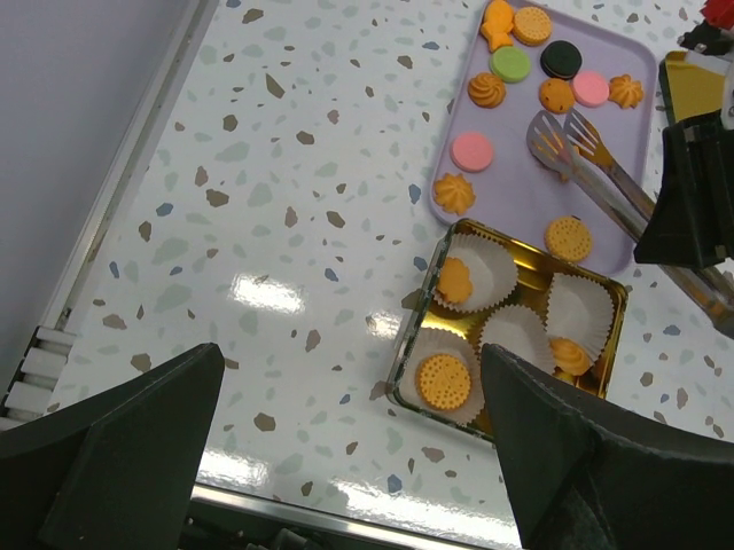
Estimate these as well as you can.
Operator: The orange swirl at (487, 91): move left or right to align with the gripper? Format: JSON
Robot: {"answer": "left"}
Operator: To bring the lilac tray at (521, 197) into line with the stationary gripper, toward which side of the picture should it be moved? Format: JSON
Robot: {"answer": "left"}
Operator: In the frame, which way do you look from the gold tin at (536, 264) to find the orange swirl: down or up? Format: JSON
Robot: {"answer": "up"}
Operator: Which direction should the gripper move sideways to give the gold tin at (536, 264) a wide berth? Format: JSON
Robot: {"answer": "left"}
